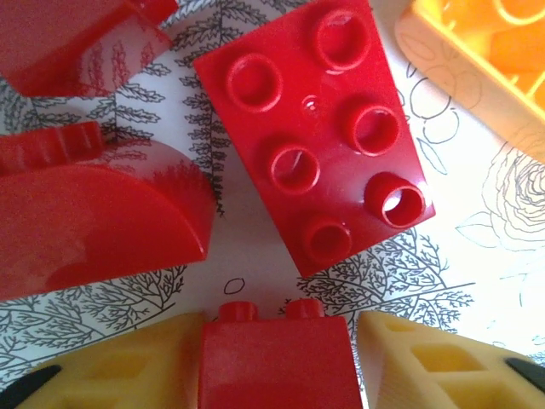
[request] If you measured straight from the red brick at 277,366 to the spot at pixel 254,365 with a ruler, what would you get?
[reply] About 0.5 centimeters.
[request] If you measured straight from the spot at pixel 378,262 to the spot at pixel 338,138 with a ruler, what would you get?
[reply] About 4.6 centimeters.
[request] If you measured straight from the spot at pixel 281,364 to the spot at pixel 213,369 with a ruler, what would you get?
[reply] About 1.5 centimeters.
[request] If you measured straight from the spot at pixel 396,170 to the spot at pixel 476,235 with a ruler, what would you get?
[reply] About 4.8 centimeters.
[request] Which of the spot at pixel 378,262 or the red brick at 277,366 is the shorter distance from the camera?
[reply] The red brick at 277,366.
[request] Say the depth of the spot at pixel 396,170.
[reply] About 6.5 centimeters.
